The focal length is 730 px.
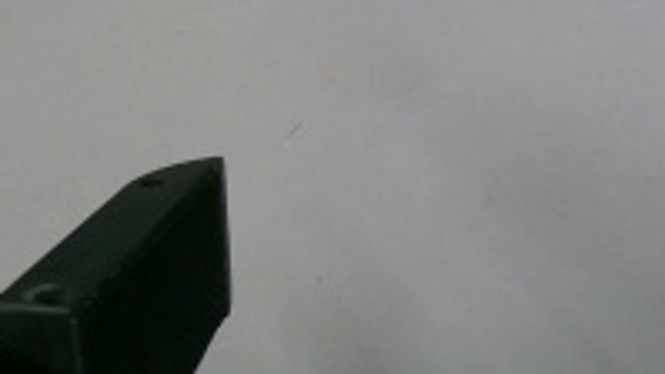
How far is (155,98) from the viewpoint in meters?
0.193

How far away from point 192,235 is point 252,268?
6.8 cm

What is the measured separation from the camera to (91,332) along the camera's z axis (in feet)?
0.228

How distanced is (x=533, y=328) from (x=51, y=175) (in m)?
0.120

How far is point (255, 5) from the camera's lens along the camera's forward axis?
0.208 m

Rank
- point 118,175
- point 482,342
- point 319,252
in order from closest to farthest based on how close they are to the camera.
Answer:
point 482,342, point 319,252, point 118,175

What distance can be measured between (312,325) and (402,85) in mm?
64

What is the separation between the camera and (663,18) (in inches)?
6.74

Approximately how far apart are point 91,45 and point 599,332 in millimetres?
157

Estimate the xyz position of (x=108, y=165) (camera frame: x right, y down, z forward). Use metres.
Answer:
(-0.053, -0.006, 0.183)

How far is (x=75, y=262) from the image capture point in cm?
7.6

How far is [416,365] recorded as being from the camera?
0.443ft

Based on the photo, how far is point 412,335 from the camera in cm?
13.9

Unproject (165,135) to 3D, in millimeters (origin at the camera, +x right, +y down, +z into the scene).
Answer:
(-40, -13, 185)

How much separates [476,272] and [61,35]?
14.3cm

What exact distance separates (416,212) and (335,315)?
2.8cm

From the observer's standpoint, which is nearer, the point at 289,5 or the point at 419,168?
the point at 419,168

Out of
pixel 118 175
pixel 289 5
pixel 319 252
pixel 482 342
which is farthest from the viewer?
pixel 289 5

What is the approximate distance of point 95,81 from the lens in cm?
20.3

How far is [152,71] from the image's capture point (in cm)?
20.0

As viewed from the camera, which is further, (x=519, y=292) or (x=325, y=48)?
(x=325, y=48)

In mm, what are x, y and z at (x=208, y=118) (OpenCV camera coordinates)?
(-30, -17, 185)

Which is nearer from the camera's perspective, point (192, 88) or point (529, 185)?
point (529, 185)
